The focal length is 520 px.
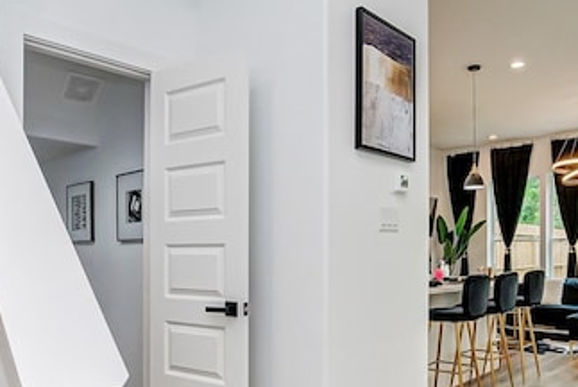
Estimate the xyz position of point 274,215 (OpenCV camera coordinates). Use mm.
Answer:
(-57, 113, 2447)

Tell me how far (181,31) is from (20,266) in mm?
2146

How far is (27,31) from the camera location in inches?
95.0

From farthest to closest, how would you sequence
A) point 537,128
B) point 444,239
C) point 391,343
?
point 537,128 → point 444,239 → point 391,343

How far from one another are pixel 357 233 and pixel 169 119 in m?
1.10

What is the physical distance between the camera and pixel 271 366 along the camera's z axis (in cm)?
237

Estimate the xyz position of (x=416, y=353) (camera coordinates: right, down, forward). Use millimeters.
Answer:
(671, 844, 2627)

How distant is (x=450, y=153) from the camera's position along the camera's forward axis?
940 cm

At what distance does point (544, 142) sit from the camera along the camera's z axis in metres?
8.17

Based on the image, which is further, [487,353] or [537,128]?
[537,128]

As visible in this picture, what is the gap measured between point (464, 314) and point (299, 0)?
246 centimetres

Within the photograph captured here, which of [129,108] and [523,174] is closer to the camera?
[129,108]

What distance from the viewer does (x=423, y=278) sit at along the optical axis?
8.93 feet

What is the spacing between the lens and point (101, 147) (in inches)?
151

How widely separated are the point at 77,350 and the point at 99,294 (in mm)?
2951

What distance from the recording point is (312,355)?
2188 mm

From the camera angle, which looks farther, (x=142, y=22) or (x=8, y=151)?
(x=142, y=22)

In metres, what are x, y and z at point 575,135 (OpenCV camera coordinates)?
(4.39, -0.87, 7.81)

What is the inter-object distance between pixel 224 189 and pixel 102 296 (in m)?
1.79

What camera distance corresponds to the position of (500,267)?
27.4 feet

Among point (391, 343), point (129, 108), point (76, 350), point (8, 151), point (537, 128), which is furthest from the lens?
point (537, 128)

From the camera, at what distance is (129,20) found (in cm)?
277

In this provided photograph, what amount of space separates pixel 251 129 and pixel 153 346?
1.19 m
